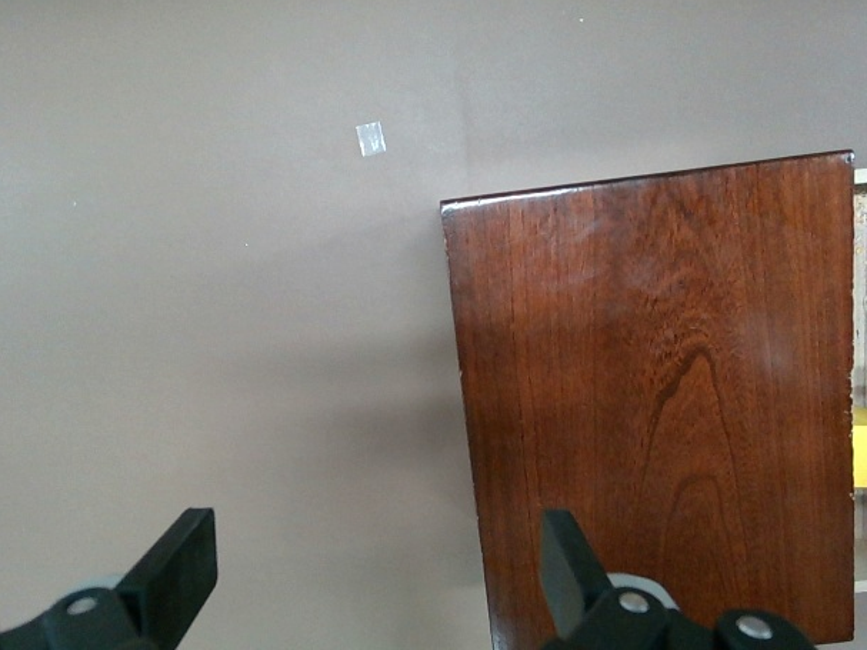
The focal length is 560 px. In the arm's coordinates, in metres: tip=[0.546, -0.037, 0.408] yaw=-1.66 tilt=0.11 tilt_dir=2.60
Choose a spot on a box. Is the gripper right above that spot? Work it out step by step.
Box: pixel (666, 395)
Where the gripper would land: (424, 298)
Gap right in the image ≈ 0.166 m
Gap up in the image ≈ -0.032 m
Image right, in the arm's axes = (cos(yaw), sin(yaw)) = (cos(-1.66), sin(-1.66)) = (-0.089, -0.996)
Image up, in the arm's axes = (-sin(yaw), cos(yaw)) = (0.996, -0.089)
Move = gap right × image right + gap up × image up = 0.166 × (-0.089, -0.996) + (-0.032) × (0.996, -0.089) = (-0.047, -0.162) m
New position = tip + move = (0.546, -0.037) + (-0.047, -0.162) = (0.499, -0.199) m
Distance to move = √((-0.047)² + (-0.162)²) = 0.169 m
Lined up (within 0.02 m)? 0.169 ≥ 0.02, so no
